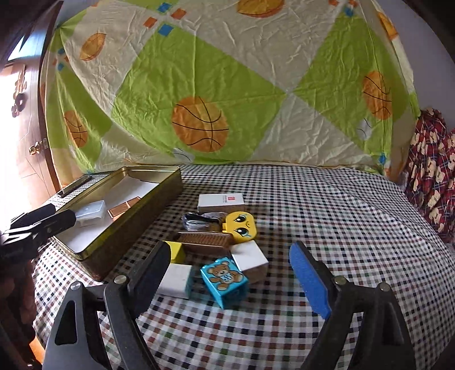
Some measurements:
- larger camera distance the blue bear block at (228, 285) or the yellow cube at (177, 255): The yellow cube.
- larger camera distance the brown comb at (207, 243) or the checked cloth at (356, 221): The checked cloth.
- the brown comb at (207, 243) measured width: 0.028 meters.
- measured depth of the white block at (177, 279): 0.161 meters.
